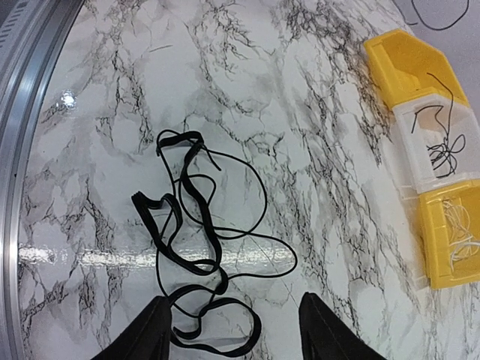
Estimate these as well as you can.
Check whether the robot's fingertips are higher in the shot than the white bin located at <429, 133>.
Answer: No.
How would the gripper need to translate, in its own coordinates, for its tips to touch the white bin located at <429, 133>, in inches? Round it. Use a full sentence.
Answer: Measured from the fingertips in the gripper frame, the white bin located at <429, 133> lies 13 inches right, 0 inches up and 11 inches forward.
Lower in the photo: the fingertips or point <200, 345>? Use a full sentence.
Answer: In the photo, point <200, 345> appears lower than the fingertips.
